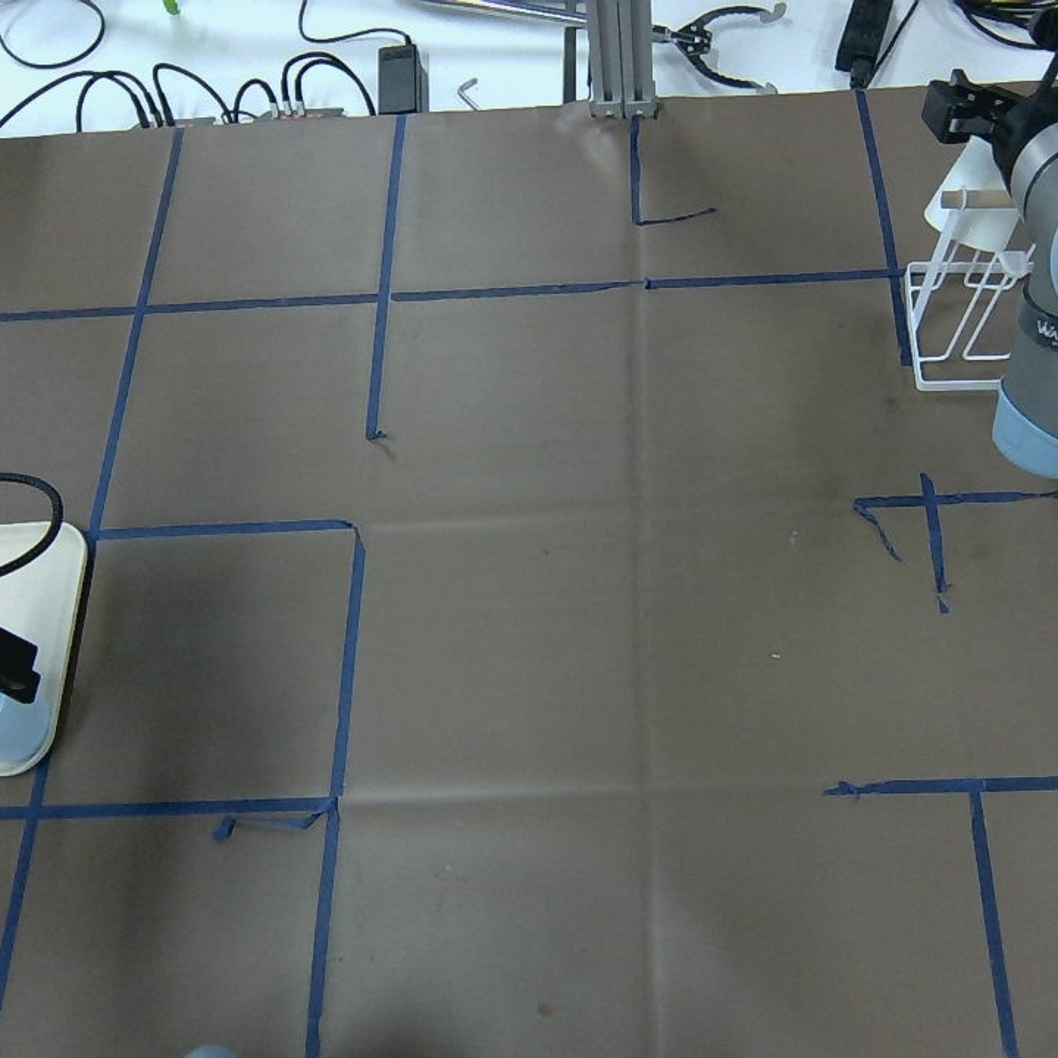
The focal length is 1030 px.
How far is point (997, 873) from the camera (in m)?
0.75
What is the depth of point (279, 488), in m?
0.91
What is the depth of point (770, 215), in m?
1.01
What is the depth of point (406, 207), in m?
1.04
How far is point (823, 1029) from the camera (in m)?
0.71
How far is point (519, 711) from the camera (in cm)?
81.8
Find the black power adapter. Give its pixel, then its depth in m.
(403, 81), 1.200 m
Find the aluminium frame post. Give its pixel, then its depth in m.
(619, 31), 0.972 m
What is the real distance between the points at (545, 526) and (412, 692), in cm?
17.8
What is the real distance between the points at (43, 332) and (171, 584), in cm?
32.1
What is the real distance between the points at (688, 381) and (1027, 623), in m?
0.36
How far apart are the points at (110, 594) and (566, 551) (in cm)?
39.1
